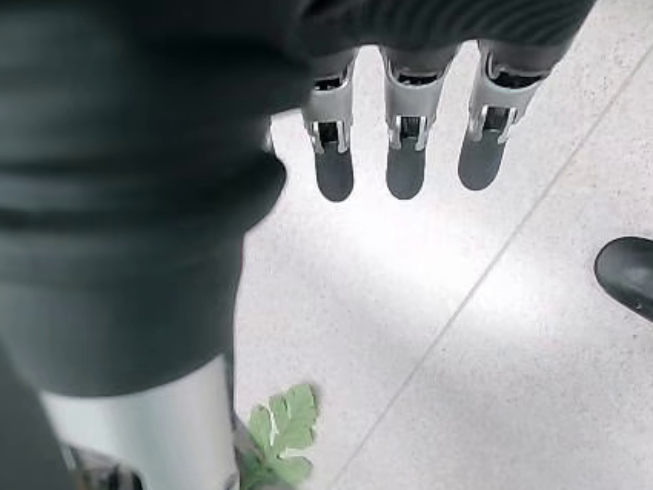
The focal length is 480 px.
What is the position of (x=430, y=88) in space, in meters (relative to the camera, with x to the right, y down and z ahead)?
(0.033, -0.049, 0.162)

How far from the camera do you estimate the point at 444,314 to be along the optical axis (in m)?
0.607

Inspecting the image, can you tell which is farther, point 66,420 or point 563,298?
point 563,298

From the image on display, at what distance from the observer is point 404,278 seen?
64.6 centimetres

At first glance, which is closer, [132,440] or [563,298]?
[132,440]

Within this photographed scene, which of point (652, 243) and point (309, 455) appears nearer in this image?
point (652, 243)

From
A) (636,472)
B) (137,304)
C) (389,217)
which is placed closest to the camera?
(137,304)

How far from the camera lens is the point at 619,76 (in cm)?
54.1

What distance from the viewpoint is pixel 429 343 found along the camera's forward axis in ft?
2.004

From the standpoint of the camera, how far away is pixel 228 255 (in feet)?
0.216

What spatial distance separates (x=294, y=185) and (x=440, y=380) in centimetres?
37.9

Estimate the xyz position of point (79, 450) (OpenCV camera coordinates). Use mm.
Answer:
(-36, 30, 69)

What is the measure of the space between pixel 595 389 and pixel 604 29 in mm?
391

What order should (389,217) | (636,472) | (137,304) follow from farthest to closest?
(389,217) → (636,472) → (137,304)

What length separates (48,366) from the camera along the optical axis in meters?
0.063

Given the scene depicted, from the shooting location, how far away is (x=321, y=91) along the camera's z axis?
0.153 m

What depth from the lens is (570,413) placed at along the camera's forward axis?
0.511 m

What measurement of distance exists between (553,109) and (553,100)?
0.010 metres

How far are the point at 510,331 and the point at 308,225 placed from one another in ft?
1.115

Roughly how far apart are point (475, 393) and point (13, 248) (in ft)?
1.919

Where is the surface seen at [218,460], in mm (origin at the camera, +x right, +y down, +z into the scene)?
(-18, 35, 76)

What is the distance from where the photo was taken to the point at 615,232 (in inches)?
20.51

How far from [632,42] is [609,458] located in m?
0.442
